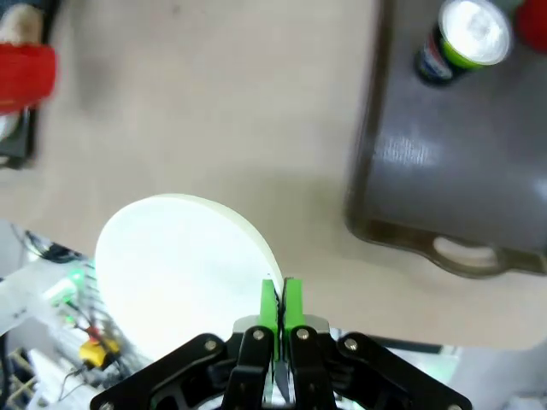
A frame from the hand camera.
| camera proximity the spot at pixel [102, 349] vs the black can at pixel [465, 39] | The black can at pixel [465, 39] |
| distance from the spot at pixel [526, 77] to the black can at pixel [465, 39] | 7 in |
| farther from viewpoint the spot at pixel [459, 27] vs the spot at pixel [132, 389] | The spot at pixel [459, 27] |
